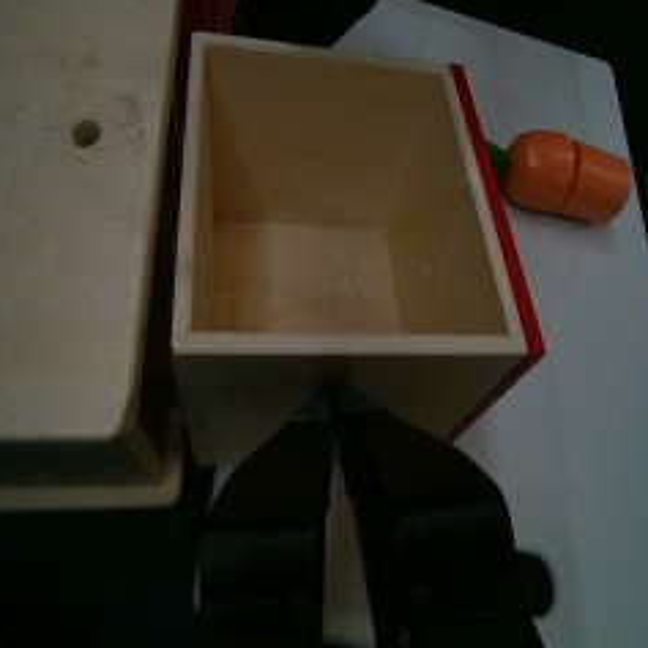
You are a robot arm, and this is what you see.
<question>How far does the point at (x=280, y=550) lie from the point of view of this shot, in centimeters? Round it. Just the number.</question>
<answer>7</answer>
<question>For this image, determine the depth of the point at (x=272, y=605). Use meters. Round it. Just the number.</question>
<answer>0.07</answer>
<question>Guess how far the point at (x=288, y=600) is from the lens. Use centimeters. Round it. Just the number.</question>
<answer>7</answer>
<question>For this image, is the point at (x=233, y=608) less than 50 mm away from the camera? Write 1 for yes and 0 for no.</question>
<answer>0</answer>
